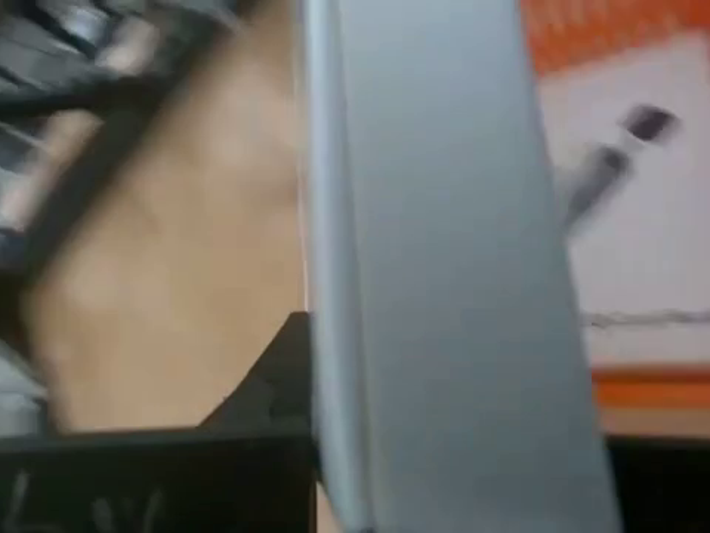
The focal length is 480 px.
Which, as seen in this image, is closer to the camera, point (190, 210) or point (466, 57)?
point (466, 57)

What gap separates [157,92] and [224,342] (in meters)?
0.244

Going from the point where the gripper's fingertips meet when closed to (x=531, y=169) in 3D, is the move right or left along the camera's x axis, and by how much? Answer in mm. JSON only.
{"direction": "right", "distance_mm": 22}

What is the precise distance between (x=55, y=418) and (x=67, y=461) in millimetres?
327

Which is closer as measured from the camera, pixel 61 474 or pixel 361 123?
pixel 61 474

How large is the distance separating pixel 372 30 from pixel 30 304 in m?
0.412

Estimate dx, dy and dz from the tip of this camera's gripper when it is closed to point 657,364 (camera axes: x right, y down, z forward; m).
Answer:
(0.078, 0.007, 0.021)

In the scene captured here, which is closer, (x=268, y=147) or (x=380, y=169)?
(x=380, y=169)

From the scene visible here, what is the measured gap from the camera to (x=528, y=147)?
2.39 inches

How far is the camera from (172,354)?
26.6 cm

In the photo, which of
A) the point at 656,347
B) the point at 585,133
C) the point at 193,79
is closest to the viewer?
the point at 656,347

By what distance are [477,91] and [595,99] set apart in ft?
0.421

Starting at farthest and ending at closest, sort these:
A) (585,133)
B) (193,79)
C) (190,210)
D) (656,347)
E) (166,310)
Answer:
(193,79) → (190,210) → (166,310) → (585,133) → (656,347)

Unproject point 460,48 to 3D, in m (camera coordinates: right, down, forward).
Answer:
(0.014, -0.028, 0.064)

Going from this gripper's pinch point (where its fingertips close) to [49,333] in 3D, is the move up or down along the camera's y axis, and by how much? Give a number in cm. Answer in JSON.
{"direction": "down", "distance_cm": 3.3}

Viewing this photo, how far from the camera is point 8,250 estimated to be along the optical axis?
37.3 cm

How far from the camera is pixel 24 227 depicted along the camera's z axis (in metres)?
0.377

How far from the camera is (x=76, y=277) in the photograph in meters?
0.349

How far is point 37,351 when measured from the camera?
335 millimetres

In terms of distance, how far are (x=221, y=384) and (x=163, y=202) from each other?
15.8 cm

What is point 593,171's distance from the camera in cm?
15.9

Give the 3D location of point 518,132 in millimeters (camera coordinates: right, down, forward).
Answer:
(20, -17, 61)

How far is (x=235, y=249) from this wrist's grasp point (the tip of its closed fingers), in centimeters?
18.1

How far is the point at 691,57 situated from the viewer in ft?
0.511

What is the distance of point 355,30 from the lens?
65mm

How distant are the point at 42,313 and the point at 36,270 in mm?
46

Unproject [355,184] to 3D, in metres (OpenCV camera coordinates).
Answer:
(0.000, -0.010, 0.061)
